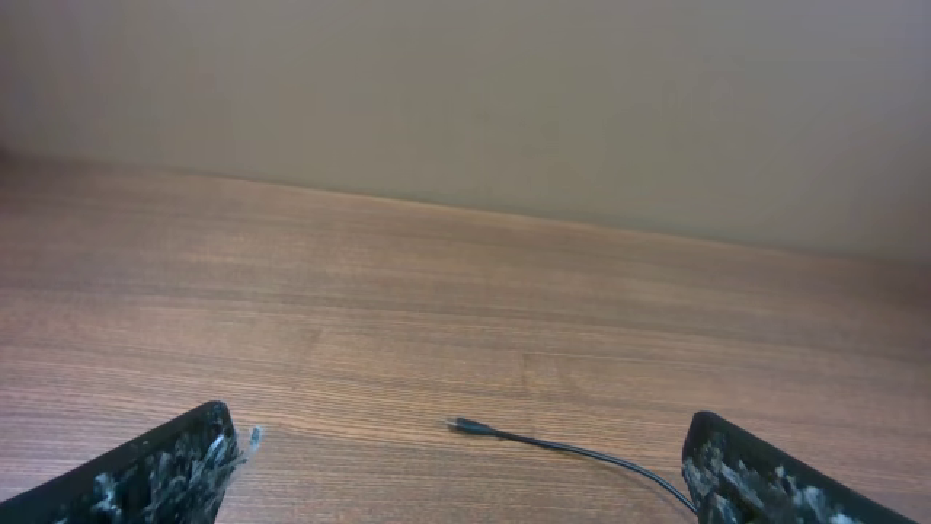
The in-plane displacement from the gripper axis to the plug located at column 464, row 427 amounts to 1 mm to the left and 161 mm down.
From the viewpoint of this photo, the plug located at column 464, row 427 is 310 mm away.
